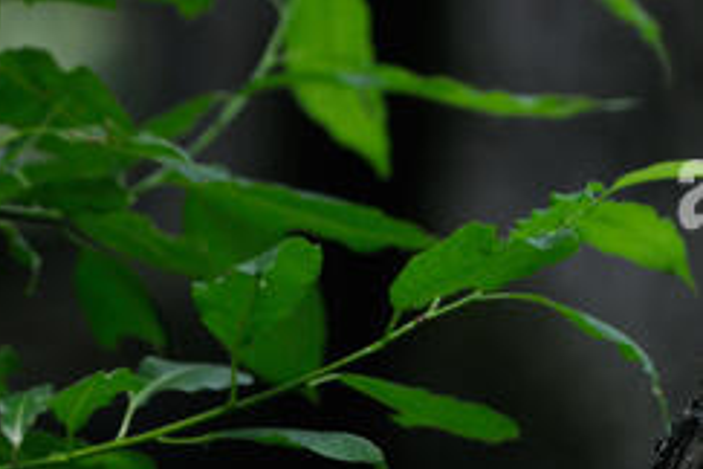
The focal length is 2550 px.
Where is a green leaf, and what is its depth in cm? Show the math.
Pixel: (458, 94)
Opposite edges: (261, 79), (626, 108)
Size in the image = sqrt((626 - 261)^2 + (108 - 79)^2) = 366 px
Actual size ≈ 12.5 cm
Depth = focal length * actual size / size in the image = 2550 * 12.5 / 366 = 87.1 cm
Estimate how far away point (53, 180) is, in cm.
85.5
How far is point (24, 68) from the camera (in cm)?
85.8
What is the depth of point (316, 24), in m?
0.924
